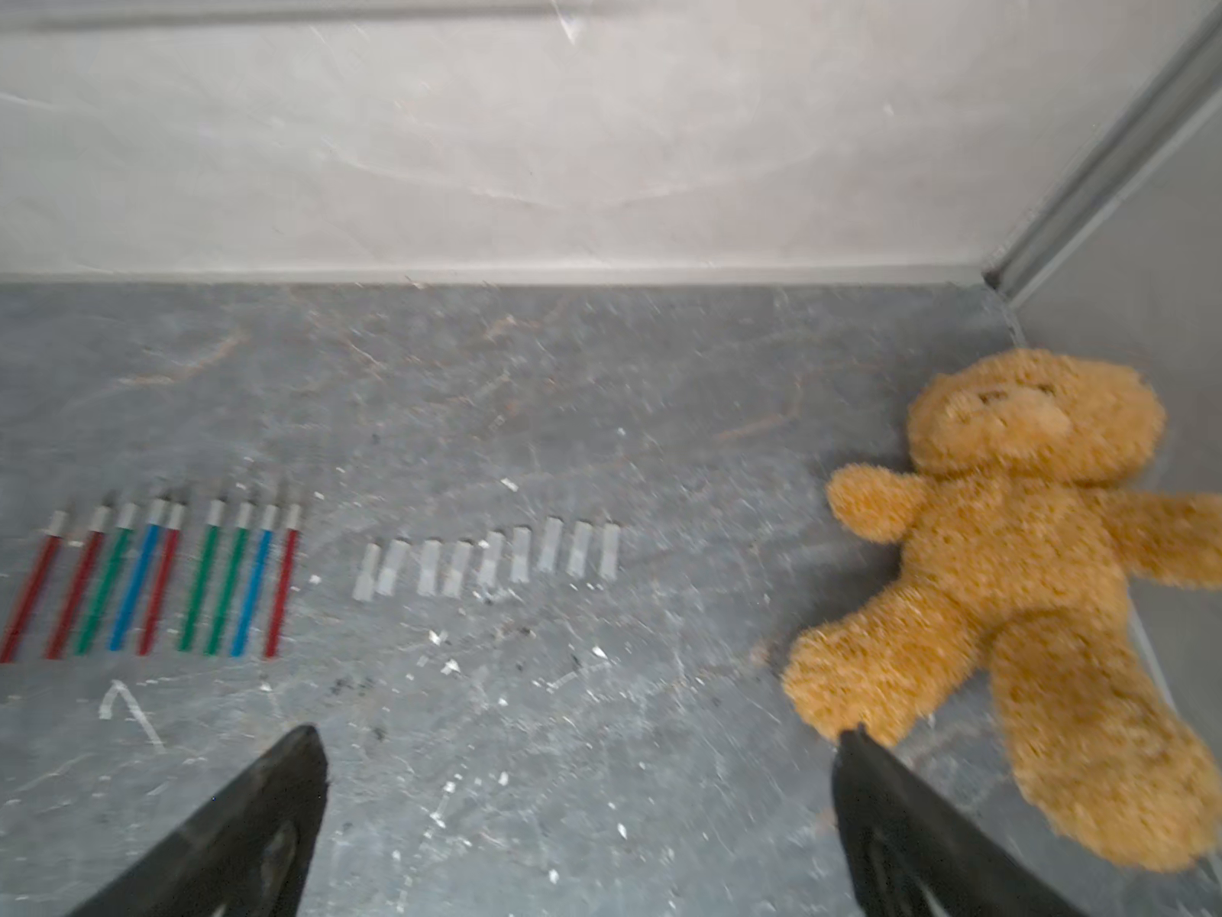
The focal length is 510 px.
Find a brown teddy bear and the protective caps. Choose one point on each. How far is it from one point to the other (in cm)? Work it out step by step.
Brown teddy bear: at (1032, 573), depth ≈ 31.6 cm
Protective caps: at (492, 555), depth ≈ 40.9 cm
Gap across the image ≈ 35.0 cm
Depth gap = 40.9 − 31.6 = 9.3 cm
Distance = √(gap across the image² + depth gap²) = √(35.0² + 9.3²) = 36.2 cm
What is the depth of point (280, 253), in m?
0.542
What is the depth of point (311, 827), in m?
0.089
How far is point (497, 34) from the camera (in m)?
0.374
